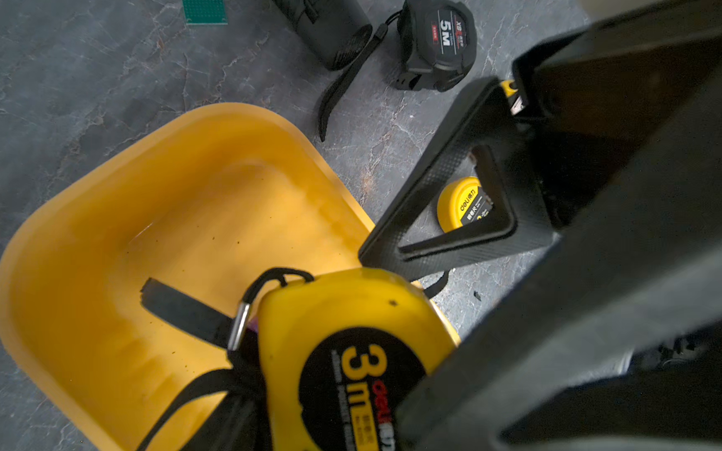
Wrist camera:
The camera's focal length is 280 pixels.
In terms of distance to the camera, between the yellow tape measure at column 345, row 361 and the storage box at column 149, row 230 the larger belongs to the storage box.
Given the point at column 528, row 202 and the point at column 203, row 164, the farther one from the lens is the point at column 203, row 164.
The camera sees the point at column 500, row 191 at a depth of 103 millimetres.
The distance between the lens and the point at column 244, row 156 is 209 millimetres.
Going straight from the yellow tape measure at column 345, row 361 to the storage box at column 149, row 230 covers 190 millimetres.
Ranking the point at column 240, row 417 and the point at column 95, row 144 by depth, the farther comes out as the point at column 95, row 144.
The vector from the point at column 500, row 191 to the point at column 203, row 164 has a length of 184 millimetres.
